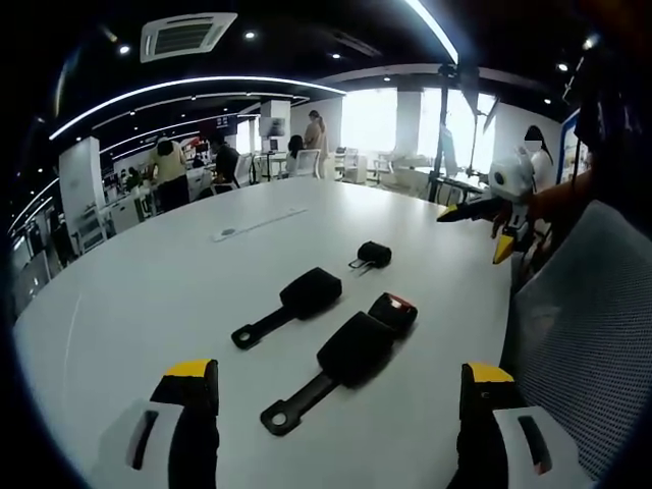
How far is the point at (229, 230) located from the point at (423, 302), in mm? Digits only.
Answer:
445
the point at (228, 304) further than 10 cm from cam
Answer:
Yep
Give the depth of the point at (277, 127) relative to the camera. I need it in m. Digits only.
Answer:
3.164
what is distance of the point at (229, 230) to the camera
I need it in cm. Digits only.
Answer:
47.4
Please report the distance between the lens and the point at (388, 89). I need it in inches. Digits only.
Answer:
131.0
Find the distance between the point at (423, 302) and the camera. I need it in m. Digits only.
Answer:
0.284
